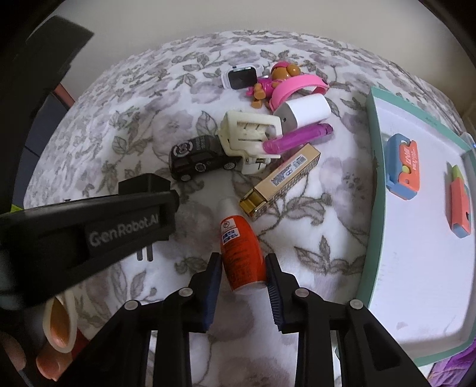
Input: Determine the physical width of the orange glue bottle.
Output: 1.0 inches
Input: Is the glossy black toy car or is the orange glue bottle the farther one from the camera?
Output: The glossy black toy car
